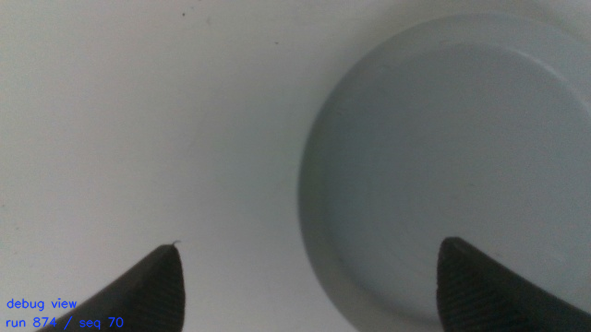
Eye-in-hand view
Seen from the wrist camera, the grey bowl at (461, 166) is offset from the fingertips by 8.8 cm right.
